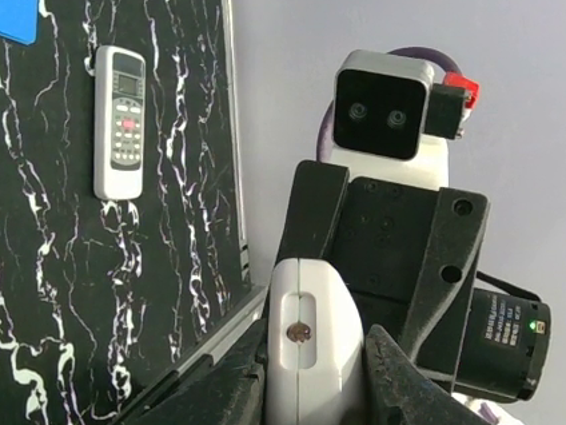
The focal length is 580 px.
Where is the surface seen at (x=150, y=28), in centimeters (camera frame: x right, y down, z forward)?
(-12.9, -17.9, 59.2)

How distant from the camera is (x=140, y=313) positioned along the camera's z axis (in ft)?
2.006

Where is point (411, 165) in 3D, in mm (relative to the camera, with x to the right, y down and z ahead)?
(60, -22, 266)

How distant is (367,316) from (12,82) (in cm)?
34.3

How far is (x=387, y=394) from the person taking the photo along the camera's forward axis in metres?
0.089

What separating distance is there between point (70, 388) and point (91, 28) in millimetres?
314

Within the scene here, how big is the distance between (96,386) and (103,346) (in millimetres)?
38

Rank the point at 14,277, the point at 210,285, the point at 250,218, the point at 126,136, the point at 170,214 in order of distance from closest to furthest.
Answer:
the point at 14,277
the point at 126,136
the point at 170,214
the point at 210,285
the point at 250,218

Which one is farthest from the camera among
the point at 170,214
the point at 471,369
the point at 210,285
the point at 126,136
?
the point at 210,285

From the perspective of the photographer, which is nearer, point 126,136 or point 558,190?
point 126,136

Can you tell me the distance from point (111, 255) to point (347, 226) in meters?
0.370

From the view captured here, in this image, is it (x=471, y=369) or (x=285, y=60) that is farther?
(x=285, y=60)

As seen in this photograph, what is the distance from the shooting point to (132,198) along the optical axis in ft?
1.923

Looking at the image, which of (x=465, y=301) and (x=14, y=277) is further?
(x=14, y=277)

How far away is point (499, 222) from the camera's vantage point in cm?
71.8

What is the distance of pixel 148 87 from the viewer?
1.961 ft

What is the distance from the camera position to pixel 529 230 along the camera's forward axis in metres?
0.704

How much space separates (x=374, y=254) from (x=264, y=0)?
1.997 ft

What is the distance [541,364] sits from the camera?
0.294 meters

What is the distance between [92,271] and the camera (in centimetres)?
54.0

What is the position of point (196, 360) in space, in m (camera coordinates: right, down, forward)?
(-0.107, 0.185, 0.721)

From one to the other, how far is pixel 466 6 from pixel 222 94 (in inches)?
12.17

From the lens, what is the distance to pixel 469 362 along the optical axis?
0.294 m
